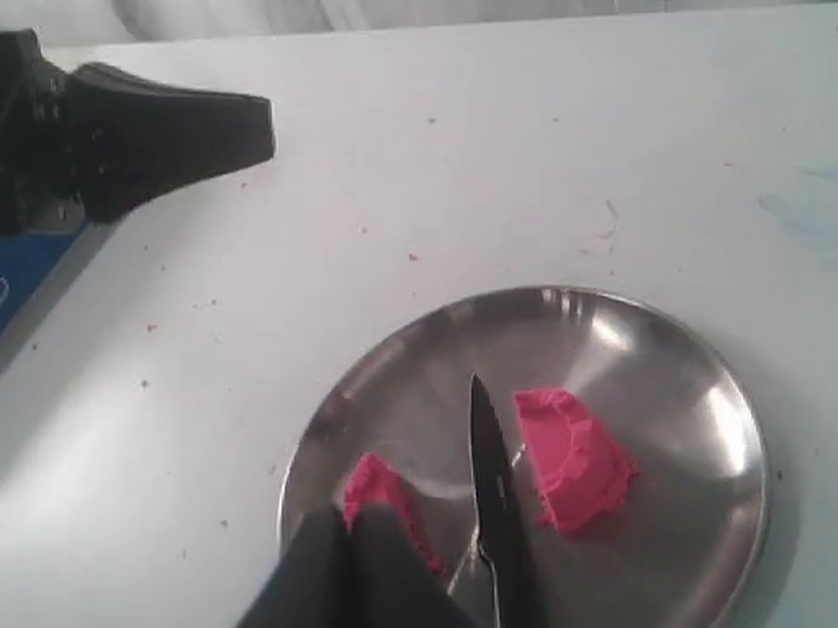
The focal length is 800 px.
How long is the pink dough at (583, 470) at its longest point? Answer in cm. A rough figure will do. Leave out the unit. 7
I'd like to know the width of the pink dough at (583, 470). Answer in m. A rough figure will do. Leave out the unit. 0.04
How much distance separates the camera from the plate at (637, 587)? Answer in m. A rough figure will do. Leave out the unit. 0.38
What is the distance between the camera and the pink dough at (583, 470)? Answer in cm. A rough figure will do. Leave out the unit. 40
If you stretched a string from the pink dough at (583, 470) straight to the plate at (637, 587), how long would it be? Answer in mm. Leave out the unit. 60
